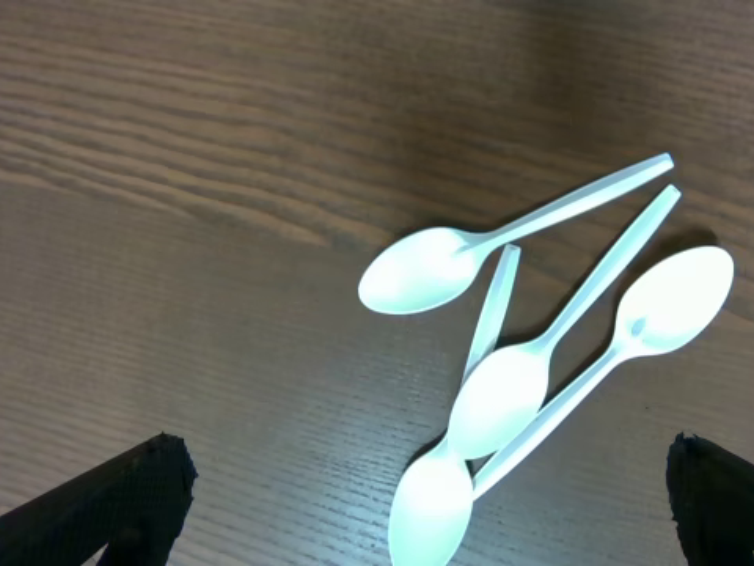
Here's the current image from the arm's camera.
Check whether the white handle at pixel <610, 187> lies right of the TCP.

Yep.

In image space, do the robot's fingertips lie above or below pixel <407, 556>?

Above.

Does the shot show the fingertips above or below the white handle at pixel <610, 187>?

Below.

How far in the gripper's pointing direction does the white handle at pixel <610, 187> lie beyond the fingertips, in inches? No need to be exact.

7 inches.

